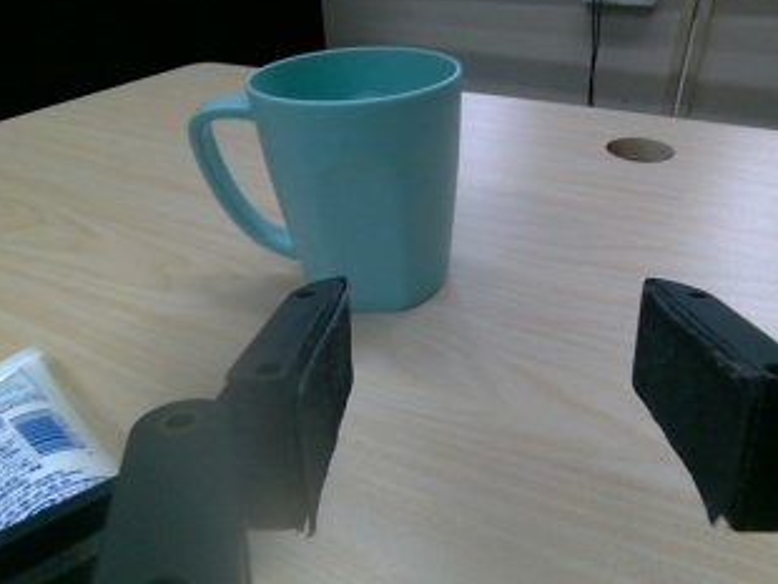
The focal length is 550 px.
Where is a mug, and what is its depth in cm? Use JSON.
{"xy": [352, 109], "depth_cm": 19.0}
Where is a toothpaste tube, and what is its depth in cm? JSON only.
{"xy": [8, 452], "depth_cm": 15.6}
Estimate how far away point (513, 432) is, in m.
0.198
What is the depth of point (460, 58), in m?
1.479
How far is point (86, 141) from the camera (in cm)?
45.3
